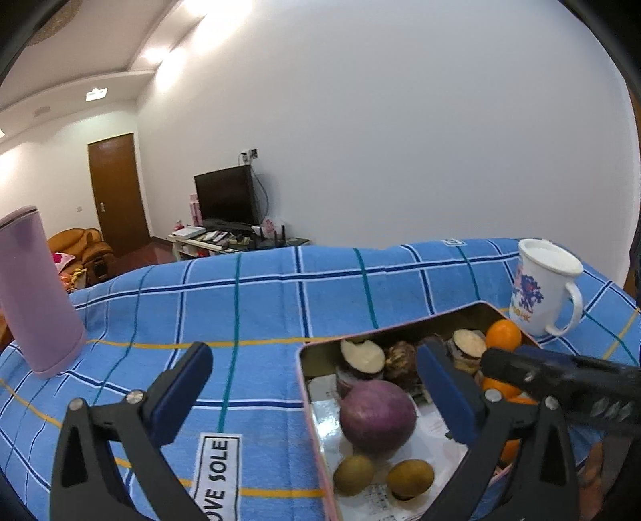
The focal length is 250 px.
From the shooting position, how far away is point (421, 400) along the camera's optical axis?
0.171 m

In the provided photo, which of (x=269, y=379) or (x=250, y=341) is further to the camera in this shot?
(x=250, y=341)

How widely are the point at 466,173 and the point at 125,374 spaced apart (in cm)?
129.6

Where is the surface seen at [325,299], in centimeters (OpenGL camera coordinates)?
(1.4, -3.0, -28.4)

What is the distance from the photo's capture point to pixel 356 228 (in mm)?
1387

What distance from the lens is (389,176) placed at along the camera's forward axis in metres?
1.150

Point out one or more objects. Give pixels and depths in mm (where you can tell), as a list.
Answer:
- purple round fruit (377,417): 120 mm
- tall lilac tumbler (34,289)
- metal tin (311,397)
- white mug (541,293)

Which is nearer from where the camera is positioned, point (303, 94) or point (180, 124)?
point (303, 94)

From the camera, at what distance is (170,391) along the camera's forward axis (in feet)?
0.223

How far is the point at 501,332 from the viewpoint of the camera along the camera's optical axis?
15.9 cm

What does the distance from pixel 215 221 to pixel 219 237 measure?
0.294 m

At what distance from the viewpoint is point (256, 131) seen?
4.987 feet

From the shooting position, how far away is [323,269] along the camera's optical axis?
0.300 m

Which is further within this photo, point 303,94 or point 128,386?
point 303,94

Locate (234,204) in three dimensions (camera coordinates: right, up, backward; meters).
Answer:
(-0.597, 0.527, -1.737)

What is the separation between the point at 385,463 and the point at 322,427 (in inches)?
2.22

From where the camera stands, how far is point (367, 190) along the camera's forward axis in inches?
49.41

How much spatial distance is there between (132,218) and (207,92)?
2.820 metres
